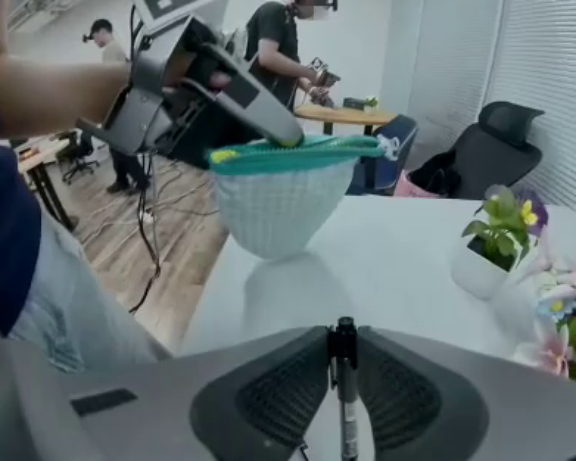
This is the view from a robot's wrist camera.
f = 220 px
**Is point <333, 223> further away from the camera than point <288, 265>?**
Yep

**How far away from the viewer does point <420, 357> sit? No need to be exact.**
About 7 cm

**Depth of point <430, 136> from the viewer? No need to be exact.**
About 135 cm

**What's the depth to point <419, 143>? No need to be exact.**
About 156 cm

